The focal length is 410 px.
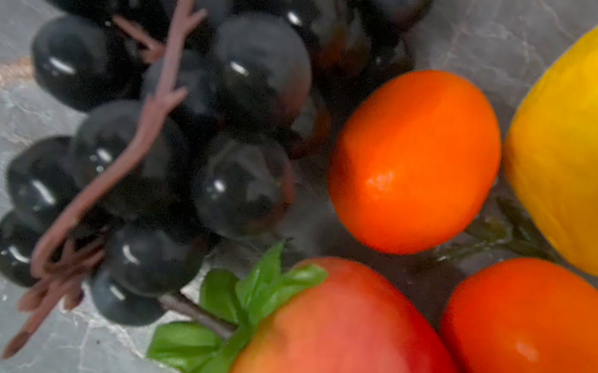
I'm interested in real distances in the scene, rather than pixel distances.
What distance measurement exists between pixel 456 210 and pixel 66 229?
73 mm

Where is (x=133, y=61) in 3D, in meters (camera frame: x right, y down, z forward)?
(-0.033, -0.023, 0.091)

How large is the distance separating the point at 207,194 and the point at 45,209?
0.095ft

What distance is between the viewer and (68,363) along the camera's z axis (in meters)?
0.134

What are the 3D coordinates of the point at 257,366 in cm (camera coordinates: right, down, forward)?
(-0.8, 3.3, 7.6)

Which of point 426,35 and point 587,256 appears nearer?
point 587,256

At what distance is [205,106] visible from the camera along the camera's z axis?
0.076m

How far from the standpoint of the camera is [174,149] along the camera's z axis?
0.072 meters

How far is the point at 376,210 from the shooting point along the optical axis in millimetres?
87

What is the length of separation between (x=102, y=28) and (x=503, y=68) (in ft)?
0.342

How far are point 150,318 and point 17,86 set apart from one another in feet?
0.329

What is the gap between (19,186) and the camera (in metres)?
0.078

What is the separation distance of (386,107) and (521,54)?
0.057m

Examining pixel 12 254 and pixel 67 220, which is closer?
pixel 67 220

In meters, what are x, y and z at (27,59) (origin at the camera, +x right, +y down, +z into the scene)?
(-0.087, -0.038, 0.150)

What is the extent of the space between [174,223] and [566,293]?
80mm

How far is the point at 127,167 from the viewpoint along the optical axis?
6.5cm

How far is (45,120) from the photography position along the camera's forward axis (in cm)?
14.6

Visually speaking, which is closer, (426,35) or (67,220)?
(67,220)

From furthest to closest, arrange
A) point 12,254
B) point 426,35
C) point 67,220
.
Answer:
point 426,35 → point 12,254 → point 67,220

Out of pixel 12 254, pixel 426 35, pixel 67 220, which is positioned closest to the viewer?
pixel 67 220

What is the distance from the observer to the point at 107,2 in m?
0.089

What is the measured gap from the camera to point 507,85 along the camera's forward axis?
0.390 feet
